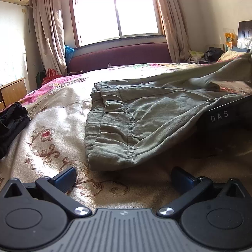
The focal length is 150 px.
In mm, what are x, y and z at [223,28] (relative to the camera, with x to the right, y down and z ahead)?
(1267, -1303, 1251)

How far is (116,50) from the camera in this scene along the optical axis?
2.022 m

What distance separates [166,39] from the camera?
1.856 m

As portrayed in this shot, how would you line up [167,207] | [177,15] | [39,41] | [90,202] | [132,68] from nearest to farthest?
[167,207] → [90,202] → [132,68] → [177,15] → [39,41]

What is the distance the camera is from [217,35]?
1.450 meters

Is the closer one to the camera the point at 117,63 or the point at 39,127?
the point at 39,127

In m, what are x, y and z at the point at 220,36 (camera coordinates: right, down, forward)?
(1.283, -1.244, 1.363)

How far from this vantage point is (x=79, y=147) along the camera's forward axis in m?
0.192

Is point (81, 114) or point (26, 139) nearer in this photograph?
point (26, 139)

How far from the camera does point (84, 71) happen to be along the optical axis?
2.124 m

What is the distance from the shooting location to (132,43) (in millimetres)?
2057

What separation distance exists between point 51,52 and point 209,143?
101.50 inches

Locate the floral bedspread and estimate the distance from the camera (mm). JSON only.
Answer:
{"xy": [48, 124], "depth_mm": 262}

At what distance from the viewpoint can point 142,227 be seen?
0.050 meters

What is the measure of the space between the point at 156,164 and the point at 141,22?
257.1 centimetres

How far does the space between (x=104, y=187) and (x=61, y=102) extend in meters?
0.321

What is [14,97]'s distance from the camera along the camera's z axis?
1.145 metres

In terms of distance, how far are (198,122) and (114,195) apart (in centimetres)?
11.2

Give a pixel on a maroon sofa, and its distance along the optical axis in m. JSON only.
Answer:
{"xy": [118, 56], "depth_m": 2.044}
